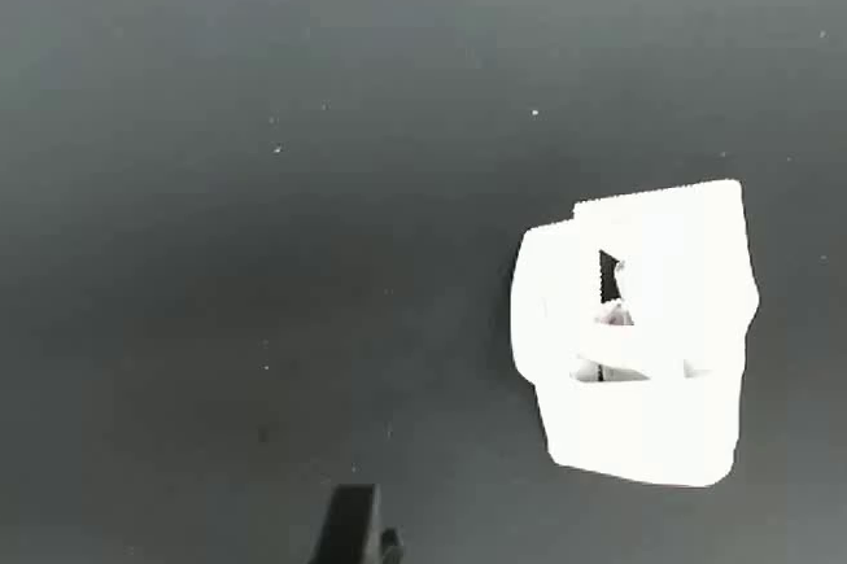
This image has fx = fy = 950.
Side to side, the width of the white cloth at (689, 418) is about 0.128 m.
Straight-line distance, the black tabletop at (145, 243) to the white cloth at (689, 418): 0.271 m.
